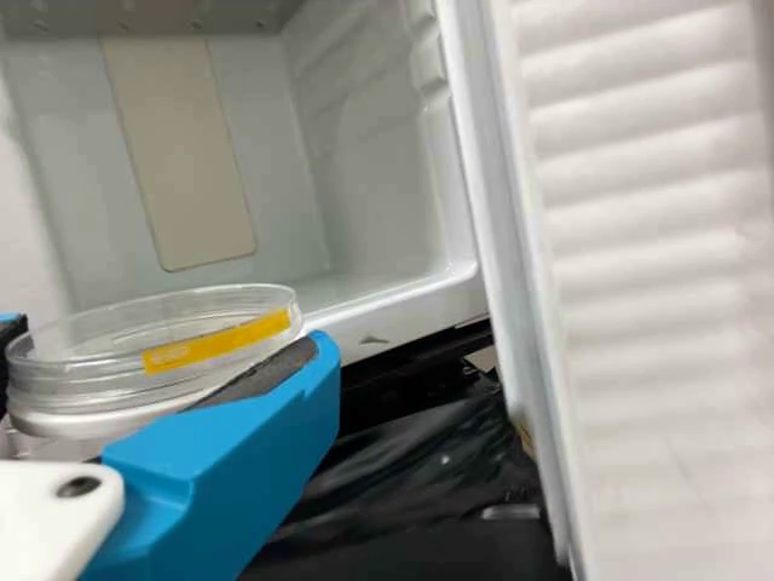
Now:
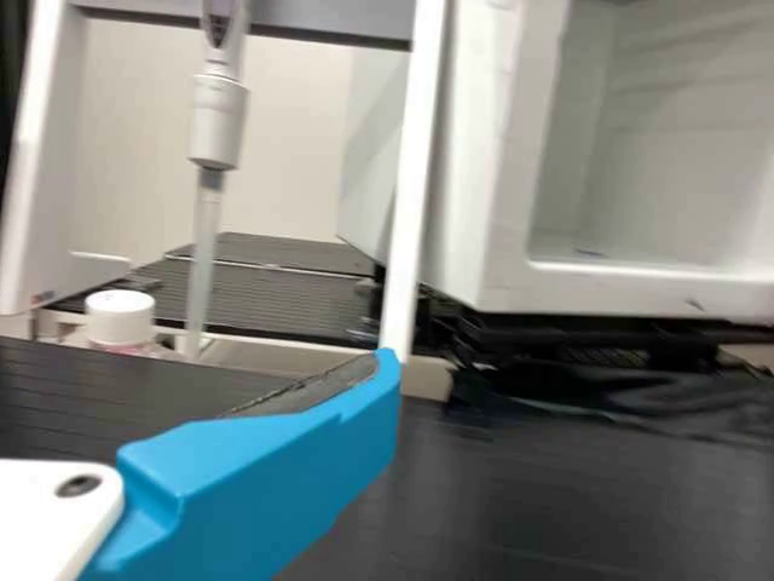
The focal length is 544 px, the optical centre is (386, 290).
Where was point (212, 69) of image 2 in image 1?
out of view
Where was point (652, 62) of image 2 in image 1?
[321, 78]
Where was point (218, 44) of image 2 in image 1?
out of view
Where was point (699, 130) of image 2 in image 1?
[372, 136]
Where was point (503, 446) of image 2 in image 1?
out of view
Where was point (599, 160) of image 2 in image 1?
[323, 190]
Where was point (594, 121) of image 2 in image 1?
[304, 152]
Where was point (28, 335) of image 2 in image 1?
out of view
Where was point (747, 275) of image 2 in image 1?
[435, 283]
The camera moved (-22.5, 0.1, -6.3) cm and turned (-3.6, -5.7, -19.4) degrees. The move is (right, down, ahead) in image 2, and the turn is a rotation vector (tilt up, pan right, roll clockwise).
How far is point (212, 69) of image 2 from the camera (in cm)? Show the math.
Same point in image 1: out of view, so can't triangulate
Estimated depth ≈ 34.0 cm
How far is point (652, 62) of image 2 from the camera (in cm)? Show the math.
Same point in image 1: (321, 78)
Lens distortion: small
Without the rotation = (321, 78) rotated by (3.6, 5.7, 19.4) degrees = (455, 38)
Disparity in x = 455 - 652 = -197 px
Pixels from centre = 455 - 386 = 69 px
Depth = (focal length × move right - pixels from centre × move ahead) / disparity = (544 × (-22.5) - 69 × (-6.3)) / (-197) = (-12240 - (-434.7)) / (-197) = -11805.3 / (-197) = 59.9 cm
